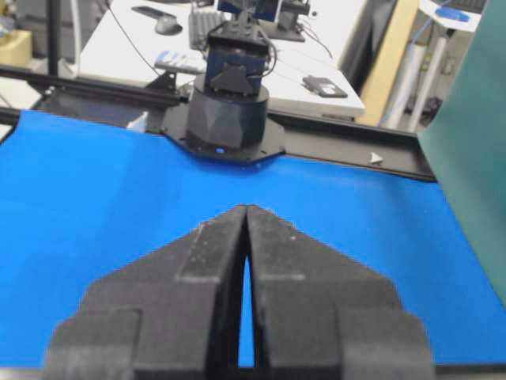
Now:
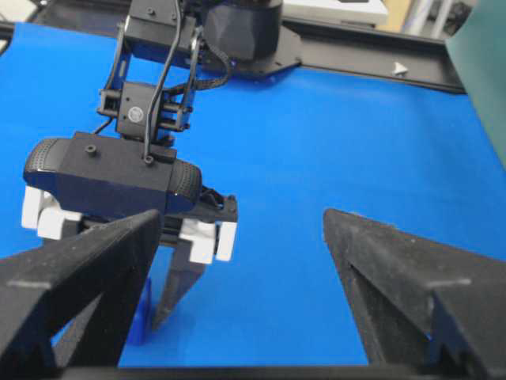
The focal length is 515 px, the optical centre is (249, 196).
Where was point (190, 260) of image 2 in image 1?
hidden
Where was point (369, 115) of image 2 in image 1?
[347, 200]
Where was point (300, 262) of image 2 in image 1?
hidden
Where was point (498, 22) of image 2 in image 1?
[462, 119]
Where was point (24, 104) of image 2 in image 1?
[27, 184]
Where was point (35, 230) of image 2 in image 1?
hidden
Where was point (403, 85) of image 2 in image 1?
[378, 174]
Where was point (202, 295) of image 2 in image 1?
hidden
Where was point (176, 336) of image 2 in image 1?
out of view
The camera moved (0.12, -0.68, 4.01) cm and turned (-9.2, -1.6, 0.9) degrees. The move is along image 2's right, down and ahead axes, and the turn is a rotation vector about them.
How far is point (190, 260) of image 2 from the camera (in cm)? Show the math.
Same point in image 1: hidden, so can't triangulate
Depth by eye: about 34.0 cm
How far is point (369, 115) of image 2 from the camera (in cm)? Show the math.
Same point in image 1: (347, 200)
Lens distortion: small
Corrected for the turn = (347, 200) rotated by (9.2, 1.6, -0.9) degrees = (363, 115)
Shift in x = 363 - 369 = -6 px, too small to triangulate
Depth by eye: about 68.9 cm
